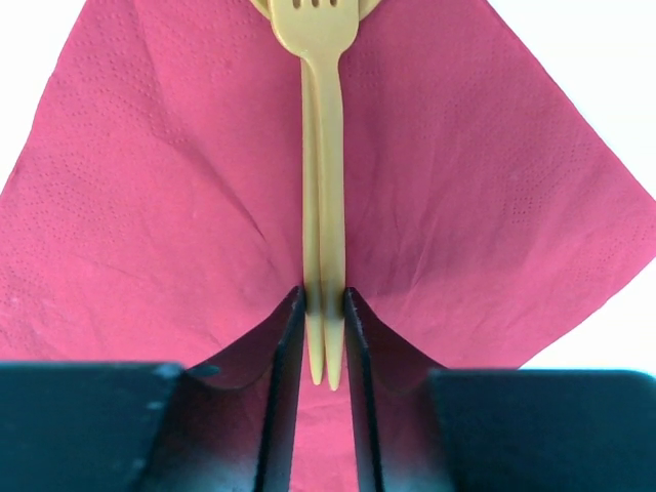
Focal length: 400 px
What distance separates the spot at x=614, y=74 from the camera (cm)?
12
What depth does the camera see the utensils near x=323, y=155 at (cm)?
12
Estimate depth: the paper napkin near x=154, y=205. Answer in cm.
13
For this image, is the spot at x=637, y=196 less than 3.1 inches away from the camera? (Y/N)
N.
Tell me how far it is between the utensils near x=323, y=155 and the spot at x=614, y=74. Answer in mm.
93
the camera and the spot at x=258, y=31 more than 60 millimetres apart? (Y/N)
Y.
